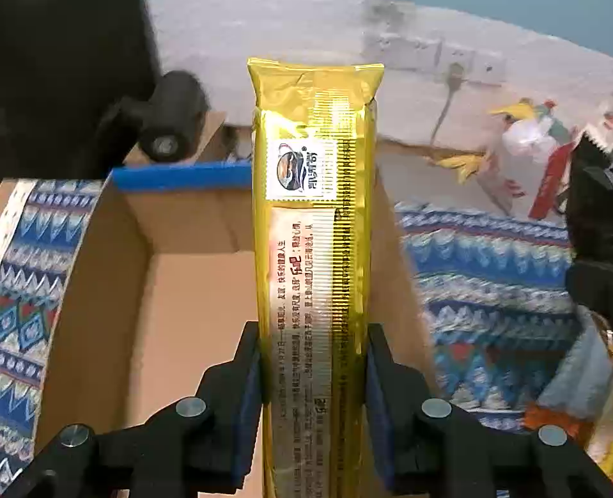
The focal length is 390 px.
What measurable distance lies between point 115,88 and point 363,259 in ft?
2.656

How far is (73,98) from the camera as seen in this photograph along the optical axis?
1.922ft

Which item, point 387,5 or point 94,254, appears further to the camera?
point 387,5

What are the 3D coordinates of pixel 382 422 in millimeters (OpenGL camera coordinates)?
(17, -38, -79)

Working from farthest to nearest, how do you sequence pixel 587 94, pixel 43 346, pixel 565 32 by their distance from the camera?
1. pixel 587 94
2. pixel 565 32
3. pixel 43 346

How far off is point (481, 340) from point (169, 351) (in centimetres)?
27.1

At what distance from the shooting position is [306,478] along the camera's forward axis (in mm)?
104

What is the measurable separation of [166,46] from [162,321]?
76.4cm

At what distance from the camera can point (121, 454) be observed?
0.066 m

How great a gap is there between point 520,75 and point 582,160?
0.862m

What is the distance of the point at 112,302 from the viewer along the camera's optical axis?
28.7cm

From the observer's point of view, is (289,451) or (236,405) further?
(289,451)

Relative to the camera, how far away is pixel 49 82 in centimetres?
50.8

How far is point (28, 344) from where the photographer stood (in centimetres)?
31.4

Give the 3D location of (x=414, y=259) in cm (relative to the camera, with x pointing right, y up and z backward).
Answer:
(10.4, -1.0, -36.7)

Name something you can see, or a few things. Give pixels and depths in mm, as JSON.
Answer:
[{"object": "open cardboard box", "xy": [172, 287], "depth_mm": 356}, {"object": "blue patterned cloth", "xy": [492, 287], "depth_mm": 349}, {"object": "long gold snack packet", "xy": [316, 287], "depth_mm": 100}]

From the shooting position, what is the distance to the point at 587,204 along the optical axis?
0.375ft

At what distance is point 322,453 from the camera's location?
10.4cm
